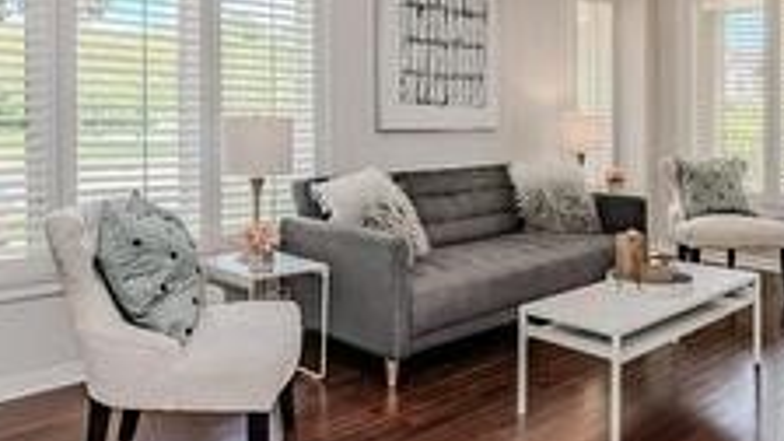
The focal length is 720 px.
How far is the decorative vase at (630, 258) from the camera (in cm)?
333.2
